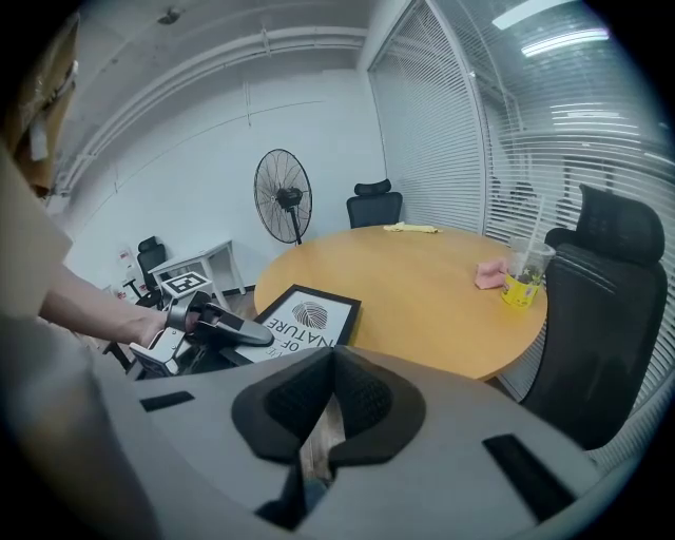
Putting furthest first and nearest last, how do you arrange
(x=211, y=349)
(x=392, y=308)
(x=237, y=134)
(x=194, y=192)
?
(x=194, y=192) > (x=237, y=134) > (x=392, y=308) > (x=211, y=349)

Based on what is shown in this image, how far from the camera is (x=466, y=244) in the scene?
52.4 centimetres

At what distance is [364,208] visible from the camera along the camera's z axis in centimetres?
142.8

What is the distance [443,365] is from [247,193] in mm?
2081

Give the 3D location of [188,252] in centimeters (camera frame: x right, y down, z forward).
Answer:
(-201.4, -20.1, 170.1)

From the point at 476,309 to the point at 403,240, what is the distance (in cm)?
46.0

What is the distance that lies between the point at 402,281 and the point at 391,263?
0.11 m

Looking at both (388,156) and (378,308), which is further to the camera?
(388,156)

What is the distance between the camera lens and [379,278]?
397mm

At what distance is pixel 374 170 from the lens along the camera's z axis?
5.188 ft

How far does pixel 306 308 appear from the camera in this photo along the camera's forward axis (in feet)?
0.91

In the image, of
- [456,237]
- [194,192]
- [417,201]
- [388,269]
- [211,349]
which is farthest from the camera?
[194,192]

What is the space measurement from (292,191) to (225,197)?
1.02m

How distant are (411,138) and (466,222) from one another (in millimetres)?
777

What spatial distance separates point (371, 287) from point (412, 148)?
124.9cm

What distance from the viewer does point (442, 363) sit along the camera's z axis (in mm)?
170

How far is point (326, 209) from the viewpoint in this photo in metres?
1.74

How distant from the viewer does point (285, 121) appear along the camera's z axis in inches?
52.99

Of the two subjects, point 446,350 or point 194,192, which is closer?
point 446,350

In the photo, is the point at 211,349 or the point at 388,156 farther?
the point at 388,156

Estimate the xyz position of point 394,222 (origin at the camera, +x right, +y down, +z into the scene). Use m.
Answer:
(0.514, -0.400, 1.329)

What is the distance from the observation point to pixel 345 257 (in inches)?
22.43

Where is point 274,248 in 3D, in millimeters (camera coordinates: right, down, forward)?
(-755, -232, 1867)
